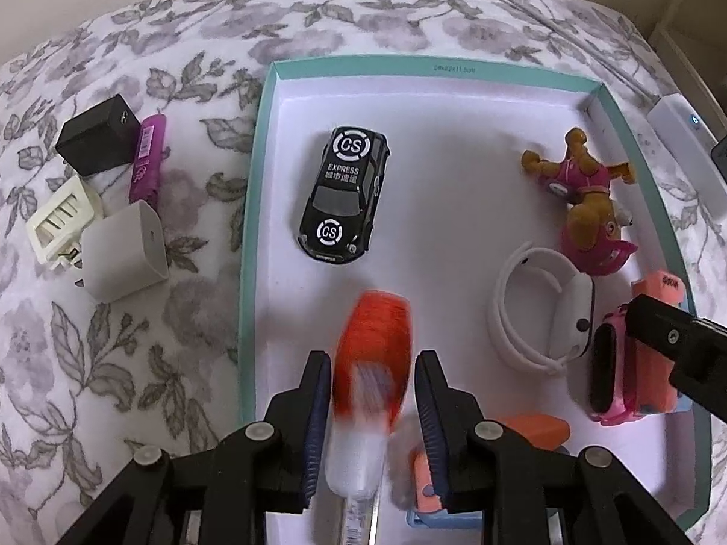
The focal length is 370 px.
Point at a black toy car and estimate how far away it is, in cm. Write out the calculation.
Position in the image: (342, 203)
Endpoints: (313, 187), (377, 202)
Apparent size = √((377 − 313)² + (202 − 187)²) = 66 px
Actual size ≈ 3.1 cm
Depth = focal length × actual size ÷ apparent size = 370 × 3.1 ÷ 66 = 17.4 cm
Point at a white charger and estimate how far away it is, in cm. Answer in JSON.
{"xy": [124, 254], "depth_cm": 15.2}
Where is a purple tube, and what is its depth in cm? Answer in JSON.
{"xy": [145, 180], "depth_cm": 18.6}
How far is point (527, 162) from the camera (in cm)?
19.7
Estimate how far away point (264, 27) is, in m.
0.253
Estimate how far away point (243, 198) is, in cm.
19.4
